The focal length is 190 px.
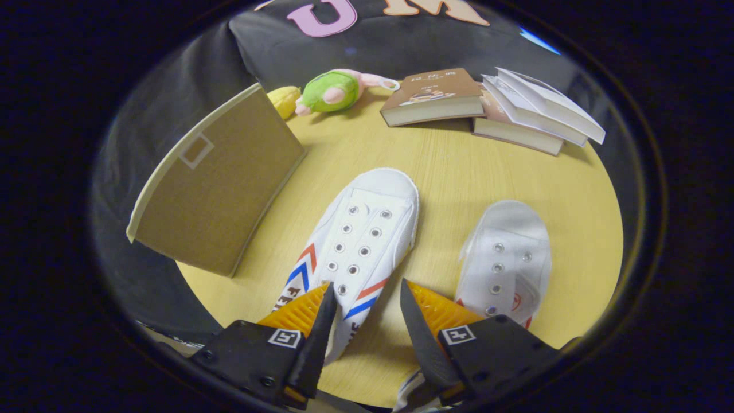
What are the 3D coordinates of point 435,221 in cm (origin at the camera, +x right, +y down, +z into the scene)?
(6.8, 1.0, 19.4)

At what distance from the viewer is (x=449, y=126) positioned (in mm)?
264

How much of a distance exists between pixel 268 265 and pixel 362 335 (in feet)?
0.525

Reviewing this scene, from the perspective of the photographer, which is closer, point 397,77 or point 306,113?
point 306,113

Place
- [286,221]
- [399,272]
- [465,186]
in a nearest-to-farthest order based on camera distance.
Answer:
1. [399,272]
2. [465,186]
3. [286,221]

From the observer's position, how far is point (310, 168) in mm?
290

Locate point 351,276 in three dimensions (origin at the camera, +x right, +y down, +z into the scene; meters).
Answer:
(-0.015, 0.054, 0.136)

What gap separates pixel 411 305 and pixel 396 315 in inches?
2.29

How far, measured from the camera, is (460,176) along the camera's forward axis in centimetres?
21.3

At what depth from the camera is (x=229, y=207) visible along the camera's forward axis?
7.88 inches

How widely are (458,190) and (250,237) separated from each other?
30.6cm

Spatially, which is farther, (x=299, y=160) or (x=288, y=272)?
(x=299, y=160)

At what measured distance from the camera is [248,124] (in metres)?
0.185

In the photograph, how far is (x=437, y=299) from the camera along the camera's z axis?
111 millimetres

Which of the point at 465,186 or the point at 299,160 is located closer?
the point at 465,186

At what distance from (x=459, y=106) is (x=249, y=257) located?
1.333 feet

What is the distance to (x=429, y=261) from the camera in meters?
0.174

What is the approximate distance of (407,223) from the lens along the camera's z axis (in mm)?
144

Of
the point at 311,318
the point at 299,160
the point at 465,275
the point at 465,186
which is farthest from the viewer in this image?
the point at 299,160

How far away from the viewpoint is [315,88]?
296 mm

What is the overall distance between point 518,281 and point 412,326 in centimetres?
8.6

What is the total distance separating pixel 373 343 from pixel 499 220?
178 mm

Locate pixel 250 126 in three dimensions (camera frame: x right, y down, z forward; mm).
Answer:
(-165, -137, 191)
